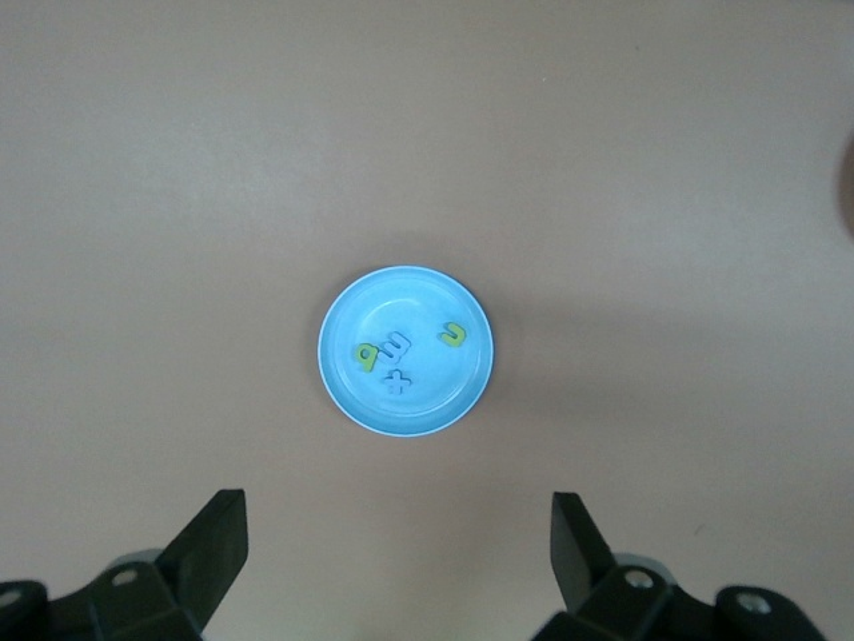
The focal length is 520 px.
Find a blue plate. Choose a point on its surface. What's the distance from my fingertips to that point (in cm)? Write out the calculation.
Where the fingertips would meet: at (398, 521), depth ~ 16.4 cm
Blue plate: at (404, 347), depth ~ 61.1 cm
Forward = object depth - fingertip depth = 61.1 - 16.4 = 44.7 cm
Right of the fingertips ~ -2.1 cm
Down from the fingertips ~ -3.7 cm
Straight-line distance = sqrt(forward**2 + right**2 + down**2) = sqrt(44.7**2 + (-2.1)**2 + (-3.7)**2) = 44.9 cm
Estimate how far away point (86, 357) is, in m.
0.595
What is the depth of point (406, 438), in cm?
63.7
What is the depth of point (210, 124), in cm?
56.3
